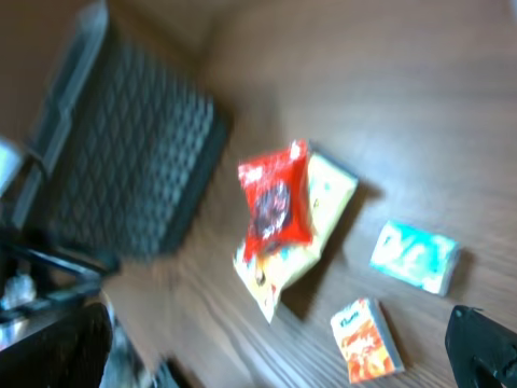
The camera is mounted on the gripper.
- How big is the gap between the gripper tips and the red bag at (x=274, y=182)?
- Measured from the fingertips, the red bag at (x=274, y=182) is 0.381 meters away.
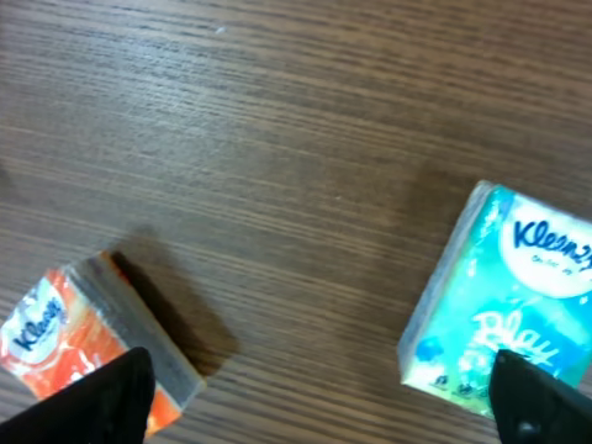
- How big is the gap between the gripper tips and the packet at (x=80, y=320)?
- Measured from the fingertips, the packet at (x=80, y=320) is 0.105 meters away.
